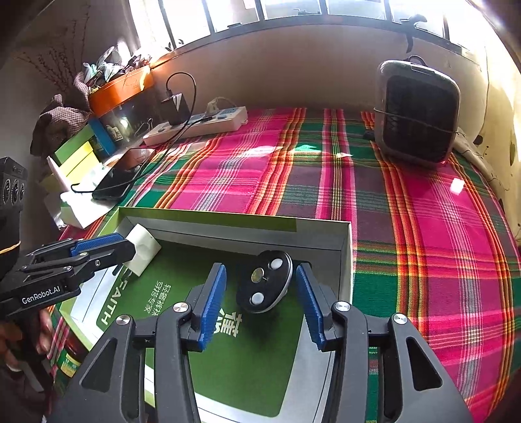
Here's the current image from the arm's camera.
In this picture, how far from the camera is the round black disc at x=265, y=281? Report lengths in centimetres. Roughly 12.4 cm from the viewpoint.
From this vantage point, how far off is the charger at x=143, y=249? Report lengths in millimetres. The charger at x=143, y=249 sits about 161 mm away.
